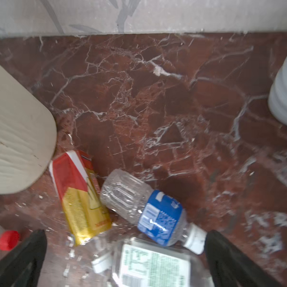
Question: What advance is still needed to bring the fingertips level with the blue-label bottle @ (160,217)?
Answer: The blue-label bottle @ (160,217): 9.3 cm.

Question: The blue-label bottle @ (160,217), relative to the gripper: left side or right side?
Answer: I'm going with right.

